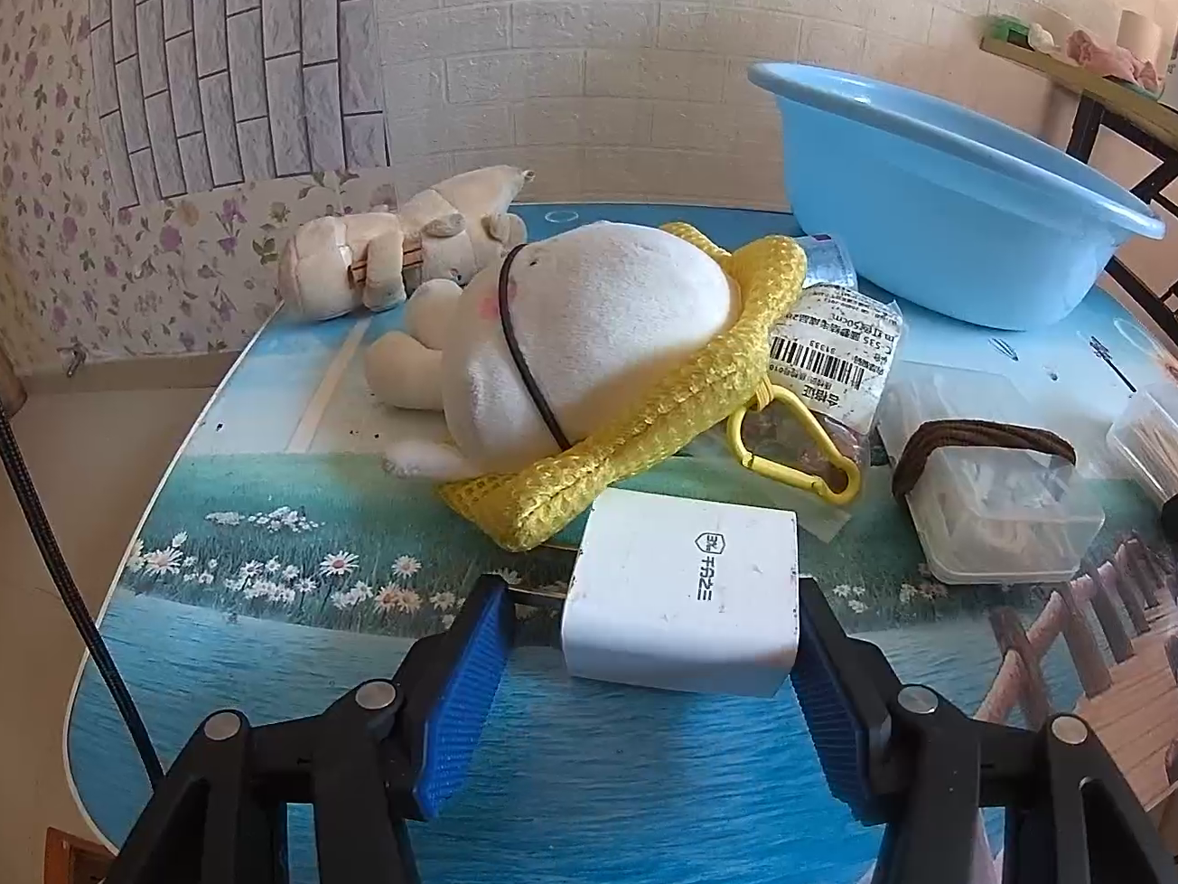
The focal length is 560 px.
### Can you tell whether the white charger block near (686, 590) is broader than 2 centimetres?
yes

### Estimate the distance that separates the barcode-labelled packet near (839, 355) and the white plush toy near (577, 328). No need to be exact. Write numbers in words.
eight centimetres

